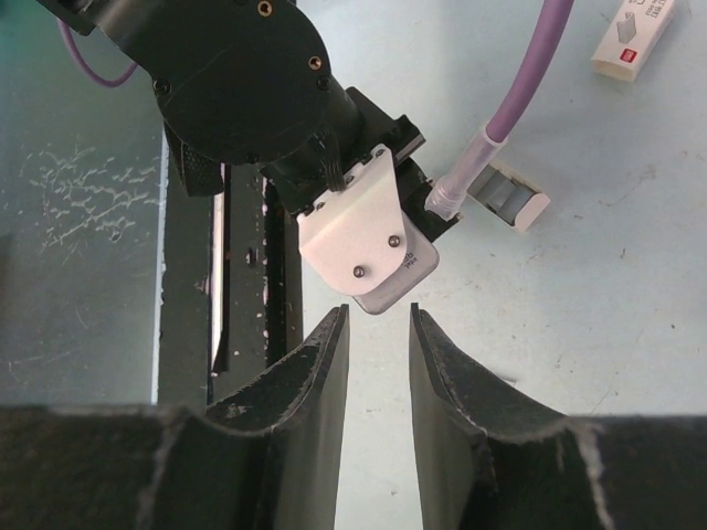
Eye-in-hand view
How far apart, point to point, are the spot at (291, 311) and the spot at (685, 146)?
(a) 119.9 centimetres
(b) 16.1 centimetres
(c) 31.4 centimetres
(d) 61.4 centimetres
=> c
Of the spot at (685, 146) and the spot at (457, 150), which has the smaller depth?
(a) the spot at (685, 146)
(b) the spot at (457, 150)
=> a
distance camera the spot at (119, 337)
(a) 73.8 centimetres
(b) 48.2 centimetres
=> b
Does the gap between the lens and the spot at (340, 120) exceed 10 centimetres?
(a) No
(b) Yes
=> b
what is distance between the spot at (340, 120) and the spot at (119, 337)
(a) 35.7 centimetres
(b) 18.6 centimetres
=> a
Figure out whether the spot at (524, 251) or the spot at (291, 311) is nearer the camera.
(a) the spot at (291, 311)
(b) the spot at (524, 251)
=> b
